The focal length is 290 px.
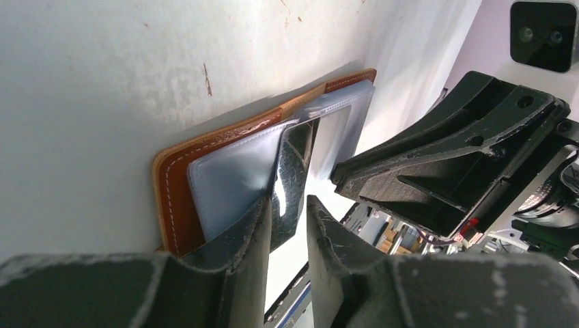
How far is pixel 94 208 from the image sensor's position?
0.254ft

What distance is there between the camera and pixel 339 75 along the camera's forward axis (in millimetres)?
167

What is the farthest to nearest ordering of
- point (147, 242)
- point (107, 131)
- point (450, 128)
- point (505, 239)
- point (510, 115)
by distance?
point (505, 239)
point (450, 128)
point (510, 115)
point (147, 242)
point (107, 131)

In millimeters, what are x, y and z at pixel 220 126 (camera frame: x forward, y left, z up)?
(104, 25, 14)

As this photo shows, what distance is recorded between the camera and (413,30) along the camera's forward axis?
24.8 cm

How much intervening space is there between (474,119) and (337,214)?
0.565ft

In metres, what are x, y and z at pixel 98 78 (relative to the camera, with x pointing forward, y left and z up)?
(0.064, 0.042, 0.019)

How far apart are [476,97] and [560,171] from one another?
0.078 meters

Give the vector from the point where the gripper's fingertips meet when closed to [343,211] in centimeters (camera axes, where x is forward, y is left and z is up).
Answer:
(19.8, -6.4, -3.7)

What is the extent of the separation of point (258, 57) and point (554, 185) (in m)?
0.216

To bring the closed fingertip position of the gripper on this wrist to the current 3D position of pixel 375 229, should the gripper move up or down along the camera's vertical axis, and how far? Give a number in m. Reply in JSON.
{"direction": "down", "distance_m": 0.147}

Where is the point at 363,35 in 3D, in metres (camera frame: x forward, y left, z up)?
(0.169, -0.042, 0.075)

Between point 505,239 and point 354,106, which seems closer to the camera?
point 354,106

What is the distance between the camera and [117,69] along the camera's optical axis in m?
0.066

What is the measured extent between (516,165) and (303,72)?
0.139m

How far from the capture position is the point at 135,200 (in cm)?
8.7

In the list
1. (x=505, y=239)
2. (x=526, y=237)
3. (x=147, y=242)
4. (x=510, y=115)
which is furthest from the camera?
(x=505, y=239)

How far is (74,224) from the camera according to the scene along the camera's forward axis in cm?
7.5

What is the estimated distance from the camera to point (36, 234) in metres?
0.068

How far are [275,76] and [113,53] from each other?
6.4 centimetres

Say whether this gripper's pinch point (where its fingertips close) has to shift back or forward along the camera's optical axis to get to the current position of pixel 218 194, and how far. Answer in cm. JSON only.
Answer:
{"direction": "back", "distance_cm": 4.2}

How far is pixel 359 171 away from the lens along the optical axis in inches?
6.81

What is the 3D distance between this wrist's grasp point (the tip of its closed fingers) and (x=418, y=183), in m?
0.087

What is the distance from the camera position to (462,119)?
0.190m

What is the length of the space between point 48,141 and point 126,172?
21 millimetres

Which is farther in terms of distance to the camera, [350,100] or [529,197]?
[529,197]

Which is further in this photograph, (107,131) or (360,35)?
(360,35)
